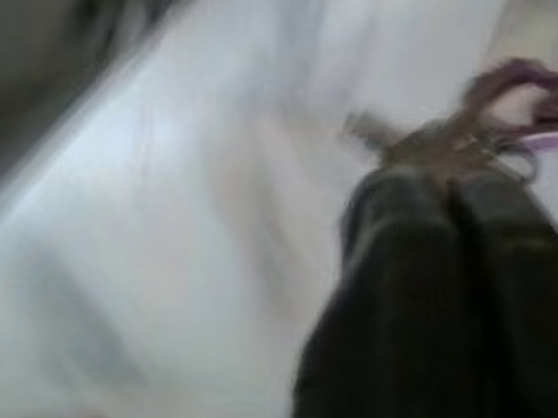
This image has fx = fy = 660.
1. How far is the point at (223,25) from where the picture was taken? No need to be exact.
About 594 millimeters.
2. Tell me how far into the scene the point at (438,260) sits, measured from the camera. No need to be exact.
About 69 millimeters.
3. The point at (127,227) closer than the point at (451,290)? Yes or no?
No.
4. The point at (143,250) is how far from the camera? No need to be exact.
About 701 millimeters.
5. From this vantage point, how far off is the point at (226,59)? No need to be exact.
About 609 millimeters.
